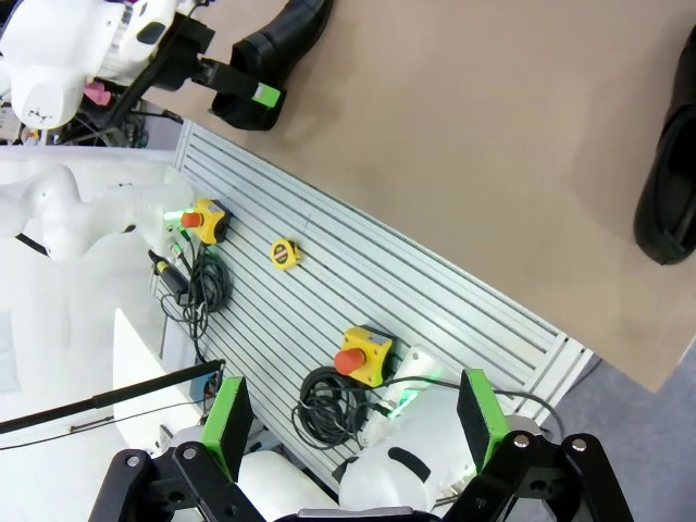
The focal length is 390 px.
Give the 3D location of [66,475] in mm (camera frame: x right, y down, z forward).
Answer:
(-1571, 1145, 1588)

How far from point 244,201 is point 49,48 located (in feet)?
1.942

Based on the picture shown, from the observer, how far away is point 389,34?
1.465ft

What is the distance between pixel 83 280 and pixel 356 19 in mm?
2081

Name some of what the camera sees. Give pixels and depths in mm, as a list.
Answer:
- tape measure (284,253): 770 mm

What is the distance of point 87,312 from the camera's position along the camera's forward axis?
1.960 metres

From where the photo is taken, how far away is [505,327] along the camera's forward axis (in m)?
0.547

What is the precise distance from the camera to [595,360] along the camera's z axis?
1104 mm

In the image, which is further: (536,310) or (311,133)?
(311,133)

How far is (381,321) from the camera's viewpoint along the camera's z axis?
2.221 feet

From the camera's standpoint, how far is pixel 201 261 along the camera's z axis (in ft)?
3.011

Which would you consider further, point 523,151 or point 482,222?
point 482,222

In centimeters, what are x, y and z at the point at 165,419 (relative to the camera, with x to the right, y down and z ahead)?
(-52.5, 42.7, 100.4)

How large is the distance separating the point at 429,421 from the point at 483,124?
39.0 cm

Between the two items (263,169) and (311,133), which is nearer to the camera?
(311,133)

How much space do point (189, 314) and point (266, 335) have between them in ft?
0.882

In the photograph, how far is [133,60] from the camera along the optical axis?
32.4 cm

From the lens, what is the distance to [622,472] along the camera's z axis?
3.408ft
